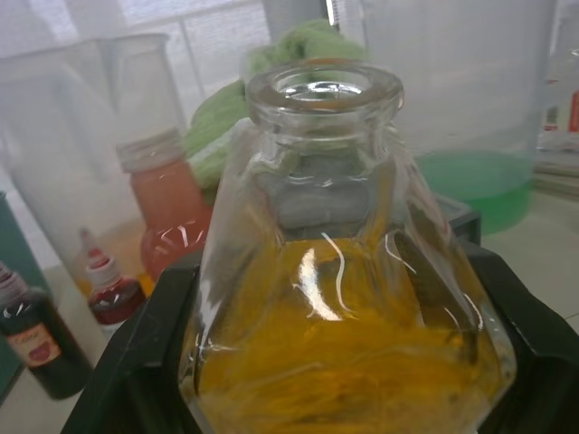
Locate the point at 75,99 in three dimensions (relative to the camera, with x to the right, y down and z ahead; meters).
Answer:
(-0.163, -0.089, 0.268)

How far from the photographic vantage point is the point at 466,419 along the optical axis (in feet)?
0.202

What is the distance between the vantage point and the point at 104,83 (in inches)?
10.78

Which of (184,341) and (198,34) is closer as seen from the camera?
(184,341)

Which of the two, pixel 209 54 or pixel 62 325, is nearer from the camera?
pixel 62 325

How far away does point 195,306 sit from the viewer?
0.065 m

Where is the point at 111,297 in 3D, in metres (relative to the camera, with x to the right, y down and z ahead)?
(-0.127, 0.057, 0.253)

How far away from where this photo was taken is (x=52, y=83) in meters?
0.260

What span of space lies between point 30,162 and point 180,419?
30.4 centimetres

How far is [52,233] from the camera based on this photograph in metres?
0.308

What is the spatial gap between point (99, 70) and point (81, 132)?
5.0cm

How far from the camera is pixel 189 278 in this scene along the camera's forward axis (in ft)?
0.229

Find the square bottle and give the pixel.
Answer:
(344,298)

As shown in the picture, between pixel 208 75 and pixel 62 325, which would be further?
pixel 208 75

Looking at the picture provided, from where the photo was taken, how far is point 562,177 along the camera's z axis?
1.353 feet

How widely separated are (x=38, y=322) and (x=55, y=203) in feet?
0.312

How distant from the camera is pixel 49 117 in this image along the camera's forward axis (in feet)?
0.879
